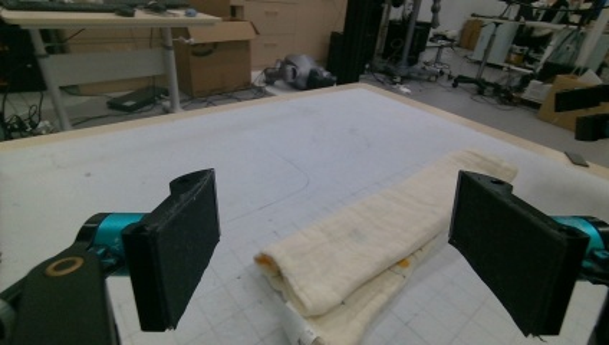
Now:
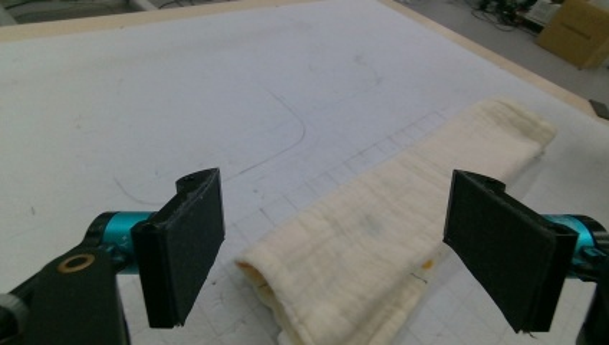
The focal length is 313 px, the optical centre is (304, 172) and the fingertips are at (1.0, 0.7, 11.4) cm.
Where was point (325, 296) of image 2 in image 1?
[321, 281]
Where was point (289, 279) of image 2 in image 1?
[292, 263]
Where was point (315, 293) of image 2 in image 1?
[313, 279]
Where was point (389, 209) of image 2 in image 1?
[372, 225]
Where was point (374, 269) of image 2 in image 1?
[358, 262]
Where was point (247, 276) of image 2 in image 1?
[264, 271]
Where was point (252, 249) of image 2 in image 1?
[266, 245]
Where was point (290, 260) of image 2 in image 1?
[294, 252]
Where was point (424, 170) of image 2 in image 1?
[401, 199]
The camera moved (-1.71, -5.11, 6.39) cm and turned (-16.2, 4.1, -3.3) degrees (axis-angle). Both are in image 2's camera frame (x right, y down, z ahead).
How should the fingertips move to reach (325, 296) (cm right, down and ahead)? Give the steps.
Match in image 1: (321, 281)
Lens distortion: small
Corrected for the turn = (321, 281) rotated by (16.2, -4.1, 3.3) degrees = (295, 188)
Parallax in y = 188 - 296 = -108 px
Pixels from centre = 188 - 172 = 16 px
Depth = (focal length * move down - pixels from centre * move ahead) / parallax = (313 * (-5.11) - 16 * 6.39) / (-108) = (-1599.43 - 102.24) / (-108) = -1701.67 / (-108) = 15.8 cm
Right of the camera = (x - centre x) * depth / focal length = (325 - 304) * 15.8 / 313 = 1.1 cm
Down from the camera = (y - centre y) * depth / focal length = (296 - 172) * 15.8 / 313 = 6.3 cm
From the fingertips = (right, down, depth) - fingertips = (1.1, 6.3, 15.8) - (1.0, 0.7, 11.4) = (0.1, 5.6, 4.4) cm
Would the fingertips close on that exact spot? no
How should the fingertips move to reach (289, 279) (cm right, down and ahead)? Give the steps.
Match in image 1: (292, 263)
Lens distortion: small
Corrected for the turn = (292, 263) rotated by (16.2, -4.1, 3.3) degrees = (268, 171)
Parallax in y = 171 - 279 = -108 px
Pixels from centre = 171 - 172 = -1 px
Depth = (focal length * move down - pixels from centre * move ahead) / parallax = (313 * (-5.11) - (-1) * 6.39) / (-108) = (-1599.43 - (-6.39)) / (-108) = -1593.04 / (-108) = 14.8 cm
Right of the camera = (x - centre x) * depth / focal length = (289 - 304) * 14.8 / 313 = -0.7 cm
Down from the camera = (y - centre y) * depth / focal length = (279 - 172) * 14.8 / 313 = 5.1 cm
From the fingertips = (right, down, depth) - fingertips = (-0.7, 5.1, 14.8) - (1.0, 0.7, 11.4) = (-1.7, 4.4, 3.4) cm
Would the fingertips close on that exact spot? no
